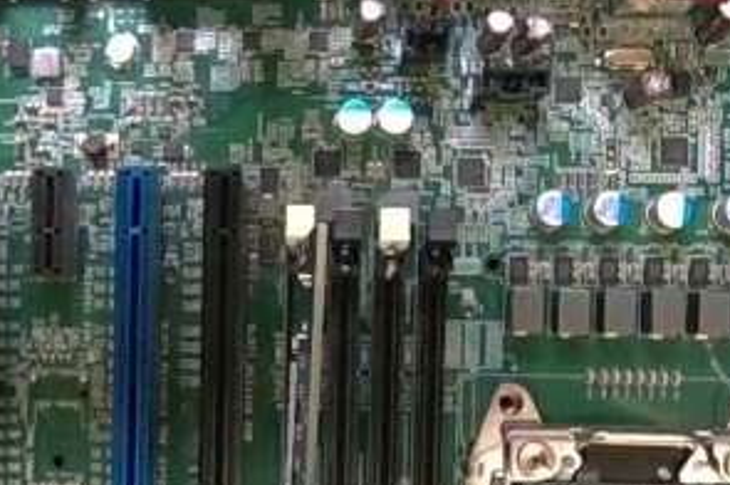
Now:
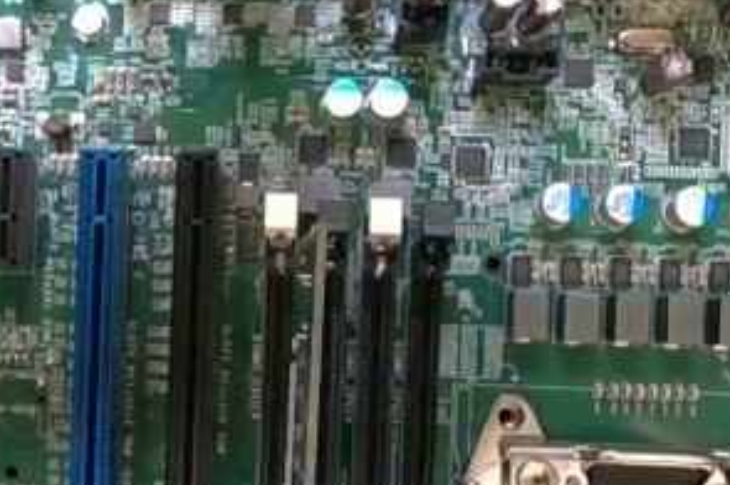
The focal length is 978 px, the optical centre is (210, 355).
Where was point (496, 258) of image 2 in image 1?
[495, 259]
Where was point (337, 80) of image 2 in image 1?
[348, 100]
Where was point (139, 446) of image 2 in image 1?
[174, 435]
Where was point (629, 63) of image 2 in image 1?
[614, 79]
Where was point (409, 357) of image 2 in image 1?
[418, 350]
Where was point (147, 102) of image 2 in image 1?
[175, 123]
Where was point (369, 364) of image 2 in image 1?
[382, 358]
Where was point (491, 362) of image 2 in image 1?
[492, 353]
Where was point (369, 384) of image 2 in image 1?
[382, 376]
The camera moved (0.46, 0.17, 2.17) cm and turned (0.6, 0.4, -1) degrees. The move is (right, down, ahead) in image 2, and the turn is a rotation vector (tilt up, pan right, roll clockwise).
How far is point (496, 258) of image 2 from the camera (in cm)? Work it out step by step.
Same point in image 1: (495, 259)
Lens distortion: small
With the camera's turn undone = (495, 259) rotated by (-0.6, -0.4, 1) degrees = (489, 274)
Parallax in y = 274 - 258 = 16 px
Pixels from centre = 274 - 355 = -81 px
Depth = (focal length × move down - pixels from centre × move ahead) / parallax = (978 × 0.17 - (-81) × 2.17) / 16 = (166.26 - (-175.77)) / 16 = 342.03 / 16 = 21.4 cm
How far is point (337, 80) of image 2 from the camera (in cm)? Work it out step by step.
Same point in image 1: (348, 100)
Lens distortion: small
With the camera's turn undone = (348, 100) rotated by (-0.6, -0.4, 1) degrees = (345, 114)
Parallax in y = 114 - 80 = 34 px
Pixels from centre = 114 - 355 = -241 px
Depth = (focal length × move down - pixels from centre × move ahead) / parallax = (978 × 0.17 - (-241) × 2.17) / 34 = (166.26 - (-522.97)) / 34 = 689.23 / 34 = 20.3 cm
